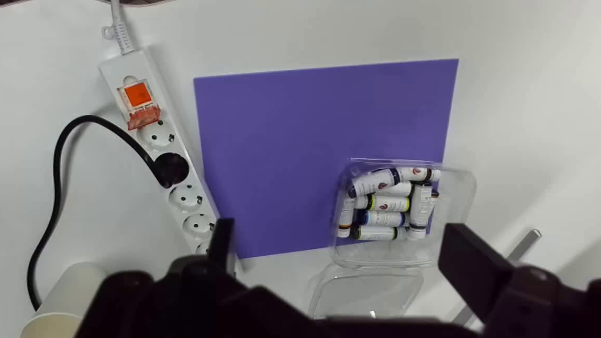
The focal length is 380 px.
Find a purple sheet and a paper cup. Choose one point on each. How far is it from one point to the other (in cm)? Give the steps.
Purple sheet: at (290, 121), depth ≈ 47.4 cm
Paper cup: at (48, 331), depth ≈ 43.6 cm
Difference in the image plane ≈ 37.0 cm
Depth difference = 47.4 - 43.6 = 3.8 cm
Distance = √(difference in the image plane² + depth difference²) = √(37.0² + 3.8²) = 37.2 cm
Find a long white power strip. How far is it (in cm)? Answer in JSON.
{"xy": [130, 72], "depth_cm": 38.4}
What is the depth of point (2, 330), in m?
0.540
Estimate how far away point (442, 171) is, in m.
0.542
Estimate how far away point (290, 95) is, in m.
0.460
